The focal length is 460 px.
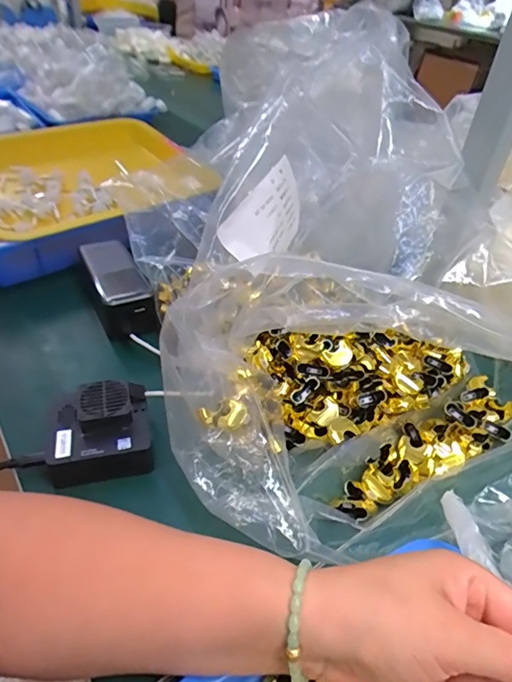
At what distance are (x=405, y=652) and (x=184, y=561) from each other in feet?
0.378

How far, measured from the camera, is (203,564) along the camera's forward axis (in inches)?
9.64

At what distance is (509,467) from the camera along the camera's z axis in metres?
0.362

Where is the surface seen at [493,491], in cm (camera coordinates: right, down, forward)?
(18.4, 11.6, 35.3)

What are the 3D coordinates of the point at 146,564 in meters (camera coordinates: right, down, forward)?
(-0.059, 0.120, 0.246)

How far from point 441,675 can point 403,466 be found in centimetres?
18.0

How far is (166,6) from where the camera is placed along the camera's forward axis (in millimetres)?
1775

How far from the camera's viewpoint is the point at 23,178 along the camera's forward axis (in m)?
0.634

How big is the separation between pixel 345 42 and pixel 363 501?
408 millimetres

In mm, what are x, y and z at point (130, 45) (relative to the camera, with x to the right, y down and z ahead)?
(-414, -977, 1508)

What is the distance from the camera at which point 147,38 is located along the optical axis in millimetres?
1578

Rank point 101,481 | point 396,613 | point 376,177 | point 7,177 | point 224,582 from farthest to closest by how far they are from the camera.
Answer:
point 7,177 → point 376,177 → point 101,481 → point 224,582 → point 396,613

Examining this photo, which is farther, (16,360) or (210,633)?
(16,360)

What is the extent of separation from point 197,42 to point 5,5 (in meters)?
0.621

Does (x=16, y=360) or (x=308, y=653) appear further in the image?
(x=16, y=360)

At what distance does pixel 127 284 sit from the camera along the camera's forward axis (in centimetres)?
48.8

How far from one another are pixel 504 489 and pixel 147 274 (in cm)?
39.8

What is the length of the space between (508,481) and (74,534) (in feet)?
1.036

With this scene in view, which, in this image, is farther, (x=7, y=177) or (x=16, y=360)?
(x=7, y=177)

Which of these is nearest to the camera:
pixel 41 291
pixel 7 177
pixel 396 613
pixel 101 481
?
pixel 396 613

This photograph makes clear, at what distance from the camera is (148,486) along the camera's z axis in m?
0.369

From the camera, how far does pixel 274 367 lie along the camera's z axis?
41.9 centimetres

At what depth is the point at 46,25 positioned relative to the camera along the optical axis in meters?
1.711
